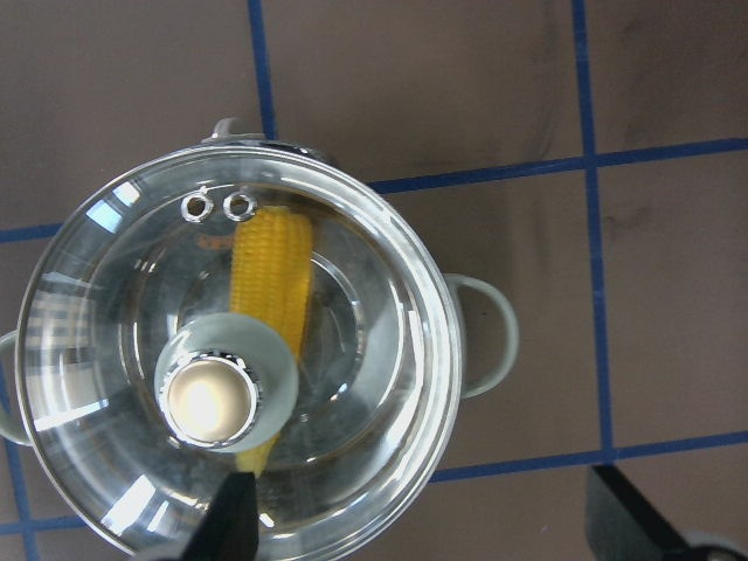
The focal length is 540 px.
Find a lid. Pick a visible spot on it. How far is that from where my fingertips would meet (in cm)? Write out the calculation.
Where the fingertips would meet: at (417, 480), depth ~ 16.0 cm
Lid: at (123, 355), depth ~ 32.9 cm
Forward = object depth - fingertip depth = 32.9 - 16.0 = 16.9 cm
Right of the fingertips ~ -16.8 cm
Down from the fingertips ~ -1.2 cm
Total distance = sqrt(forward**2 + right**2 + down**2) = sqrt(16.9**2 + (-16.8)**2 + (-1.2)**2) = 23.9 cm
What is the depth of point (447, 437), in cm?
30.5
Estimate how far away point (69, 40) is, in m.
0.402
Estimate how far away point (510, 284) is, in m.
0.427
